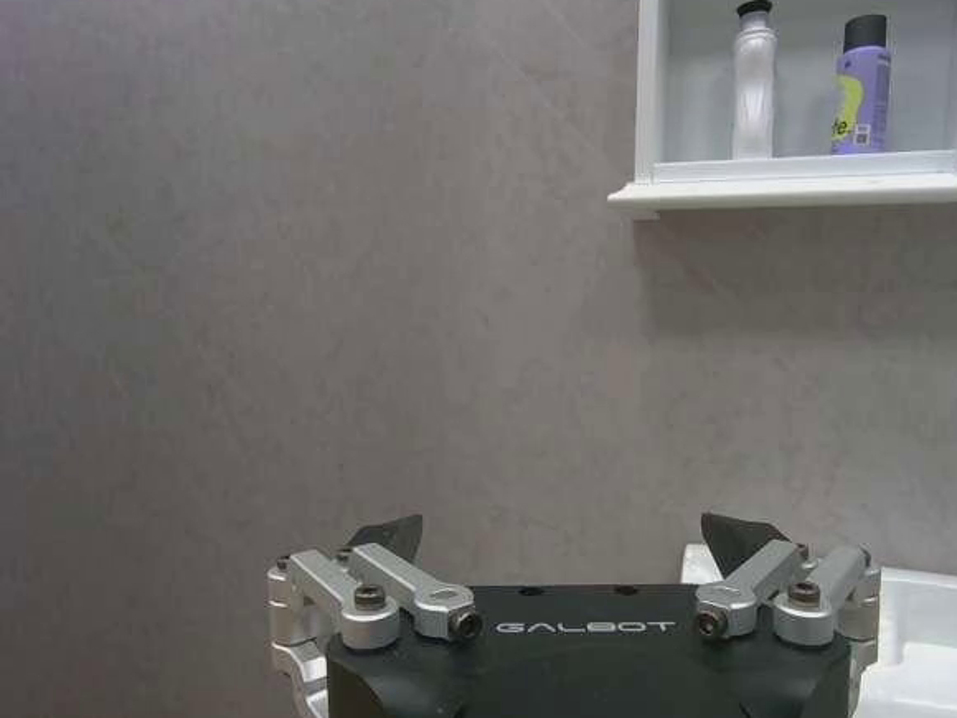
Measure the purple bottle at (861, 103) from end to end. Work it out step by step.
True size ≈ 11.8 cm
Opposite edges: (858, 152), (868, 16)
Apparent size = √((868 − 858)² + (152 − 16)²) = 136 px
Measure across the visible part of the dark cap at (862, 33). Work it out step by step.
True size ≈ 3.3 cm
Opposite edges: (845, 33), (886, 33)
Apparent size = 886 − 845 = 41 px
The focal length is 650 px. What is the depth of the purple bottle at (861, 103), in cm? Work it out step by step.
Depth = focal length × true size ÷ apparent size = 650 × 11.8 ÷ 136 = 56.4 cm
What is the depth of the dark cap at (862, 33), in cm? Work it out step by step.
Depth = focal length × true size ÷ apparent size = 650 × 3.3 ÷ 41 = 52.3 cm
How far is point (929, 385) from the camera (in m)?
0.646
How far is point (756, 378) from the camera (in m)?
0.700
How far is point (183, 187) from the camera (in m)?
0.921
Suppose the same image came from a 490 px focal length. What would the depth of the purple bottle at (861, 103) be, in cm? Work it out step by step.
Depth = focal length × true size ÷ apparent size = 490 × 11.8 ÷ 136 = 42.5 cm
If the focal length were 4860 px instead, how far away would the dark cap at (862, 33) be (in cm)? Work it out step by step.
Depth = focal length × true size ÷ apparent size = 4860 × 3.3 ÷ 41 = 391.2 cm
